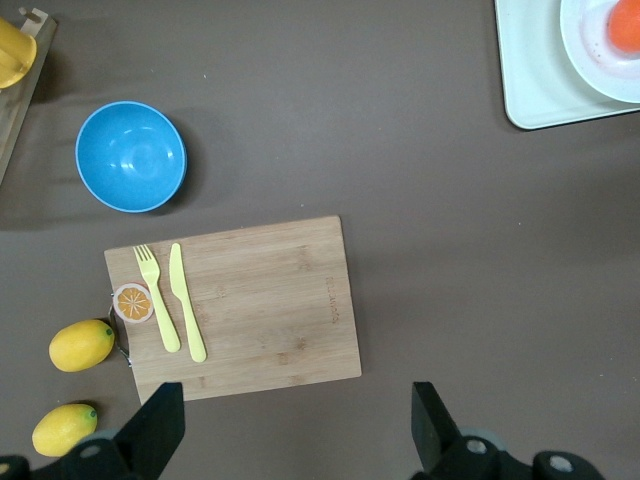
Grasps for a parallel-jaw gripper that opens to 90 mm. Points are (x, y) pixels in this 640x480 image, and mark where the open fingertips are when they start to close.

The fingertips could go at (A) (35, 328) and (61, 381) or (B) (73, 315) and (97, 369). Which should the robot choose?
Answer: B

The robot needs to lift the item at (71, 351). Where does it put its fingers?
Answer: [[68, 317], [106, 366]]

